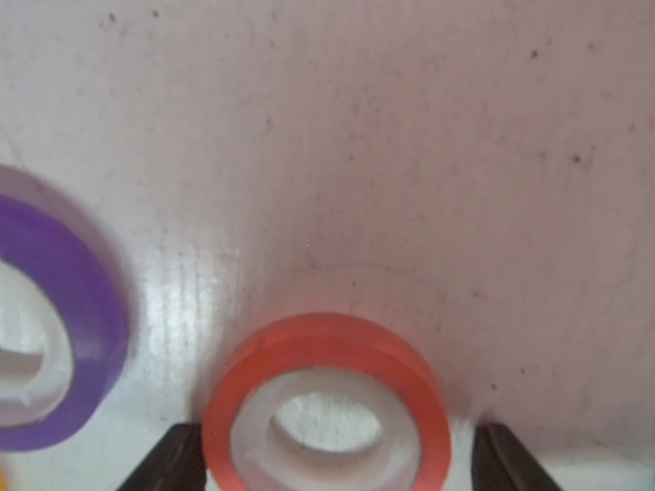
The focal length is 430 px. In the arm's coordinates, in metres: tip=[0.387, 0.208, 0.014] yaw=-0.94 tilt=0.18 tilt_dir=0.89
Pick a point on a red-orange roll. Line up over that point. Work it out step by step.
Red-orange roll: pixel (324, 341)
Spot straight below the gripper: (355, 442)
Offset right in the image ~ -0.007 m
Offset up in the image ~ 0.028 m
Image right, in the arm's axes = (cos(yaw), sin(yaw)) = (cos(-0.94), sin(-0.94)) = (0.590, -0.808)
Image up, in the arm's axes = (-sin(yaw), cos(yaw)) = (0.808, 0.590)
Move = offset right * image right + offset up * image up = -0.007 * (0.590, -0.808) + 0.028 * (0.808, 0.590) = (0.018, 0.022) m
Target = tip + move = (0.387, 0.208) + (0.018, 0.022) = (0.405, 0.230) m
Length of the move = sqrt(0.018**2 + 0.022**2) = 0.028 m
Lined up already (within 0.02 m)? 0.028 >= 0.02, so no
